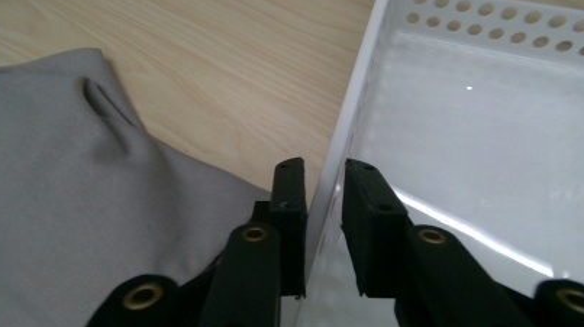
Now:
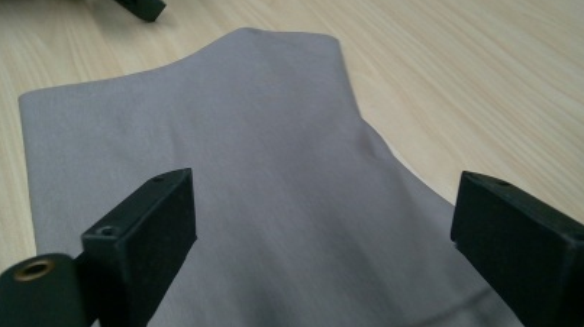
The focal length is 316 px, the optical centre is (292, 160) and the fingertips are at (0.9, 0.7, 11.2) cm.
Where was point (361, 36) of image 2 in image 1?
[130, 35]
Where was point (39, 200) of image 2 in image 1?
out of view
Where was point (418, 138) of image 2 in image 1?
[197, 116]
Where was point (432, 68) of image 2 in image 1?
[204, 43]
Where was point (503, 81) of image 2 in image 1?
[271, 32]
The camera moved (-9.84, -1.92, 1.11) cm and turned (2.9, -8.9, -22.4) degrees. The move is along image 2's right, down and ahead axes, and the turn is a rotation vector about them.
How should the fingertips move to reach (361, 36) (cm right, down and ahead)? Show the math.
Same point in image 1: (130, 35)
Lens distortion: small
With the camera's turn undone = (130, 35) rotated by (-2.9, 8.9, 22.4) degrees = (241, 19)
Shift in x = 241 − 361 = -120 px
Pixels from centre = 241 − 292 = -51 px
Depth = (focal length × move right − pixels from centre × move ahead) / shift = (316 × (-9.84) − (-51) × 1.11) / (-120) = (-3109.44 − (-56.61)) / (-120) = -3052.83 / (-120) = 25.4 cm
Right of the camera = (x − centre x) × depth / focal length = (361 − 292) × 25.4 / 316 = 5.5 cm
Down from the camera = (y − centre y) × depth / focal length = (36 − 160) × 25.4 / 316 = -10.0 cm
From the fingertips = (right, down, depth) − fingertips = (5.5, -10.0, 25.4) − (0.9, 0.7, 11.2) = (4.6, -10.7, 14.2) cm
Is that point where the fingertips would close? no
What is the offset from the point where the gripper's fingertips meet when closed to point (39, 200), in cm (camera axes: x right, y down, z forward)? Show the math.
Same point in image 1: out of view, so can't triangulate
Depth by eye ≈ 17.8 cm
Right of the camera ≈ -14.4 cm
Down from the camera ≈ 2.3 cm
From the fingertips = (right, down, depth) − fingertips = (-14.4, 2.3, 17.8) − (0.9, 0.7, 11.2) = (-15.3, 1.6, 6.6) cm
Is that point where the fingertips would close? no
